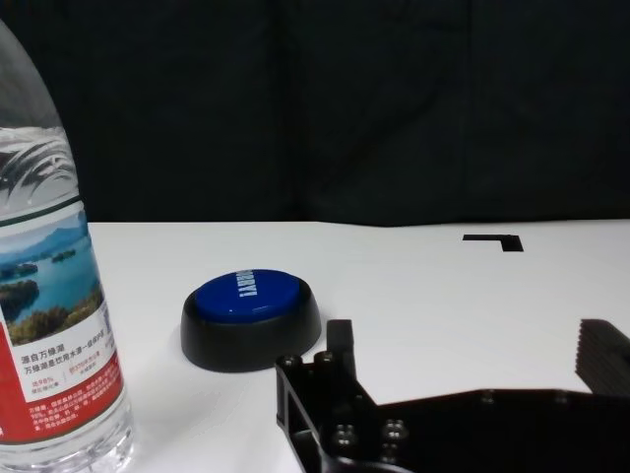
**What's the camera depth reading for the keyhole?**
no keyhole in this image

